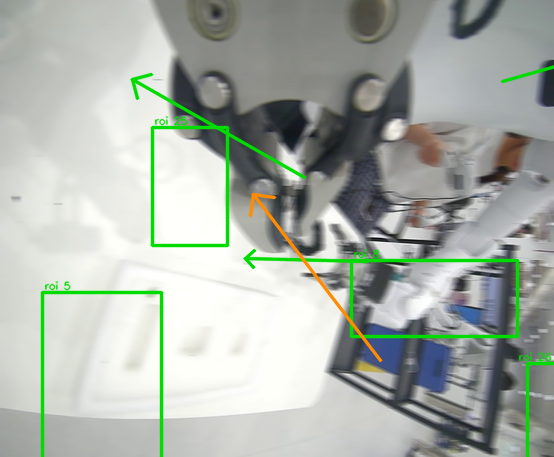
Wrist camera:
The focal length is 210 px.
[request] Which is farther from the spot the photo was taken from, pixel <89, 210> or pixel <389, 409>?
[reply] pixel <389, 409>
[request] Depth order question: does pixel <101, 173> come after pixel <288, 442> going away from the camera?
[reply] no
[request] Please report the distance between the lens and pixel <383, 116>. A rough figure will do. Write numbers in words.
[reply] seven centimetres
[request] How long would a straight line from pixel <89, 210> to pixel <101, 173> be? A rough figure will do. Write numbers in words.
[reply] five centimetres
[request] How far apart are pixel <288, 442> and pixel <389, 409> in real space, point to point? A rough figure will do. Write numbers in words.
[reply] two hundred fifty-one centimetres
